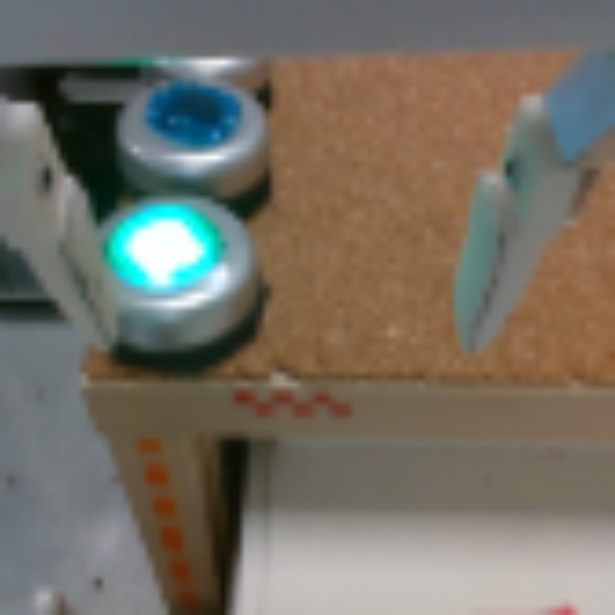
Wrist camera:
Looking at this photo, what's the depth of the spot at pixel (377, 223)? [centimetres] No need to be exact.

Approximately 36 centimetres

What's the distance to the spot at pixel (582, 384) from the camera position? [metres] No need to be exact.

Approximately 0.31 metres

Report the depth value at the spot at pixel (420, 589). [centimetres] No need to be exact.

Approximately 36 centimetres

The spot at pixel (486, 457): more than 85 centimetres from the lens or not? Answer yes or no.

No

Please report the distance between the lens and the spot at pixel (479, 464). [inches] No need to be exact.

Approximately 16 inches

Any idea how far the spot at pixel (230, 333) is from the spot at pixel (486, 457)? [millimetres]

Approximately 171 millimetres

